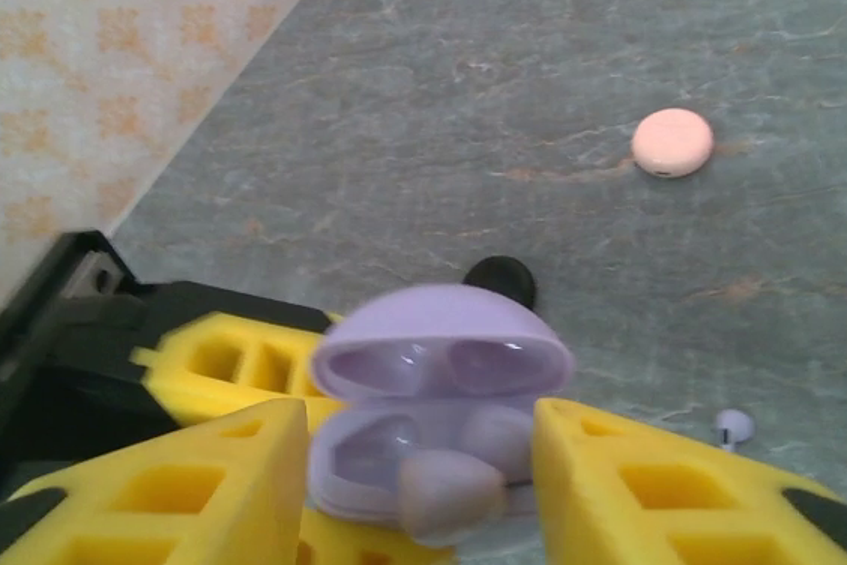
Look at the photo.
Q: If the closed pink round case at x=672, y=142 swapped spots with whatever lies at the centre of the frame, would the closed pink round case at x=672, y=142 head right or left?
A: left
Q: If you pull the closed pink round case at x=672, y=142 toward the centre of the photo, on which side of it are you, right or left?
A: left
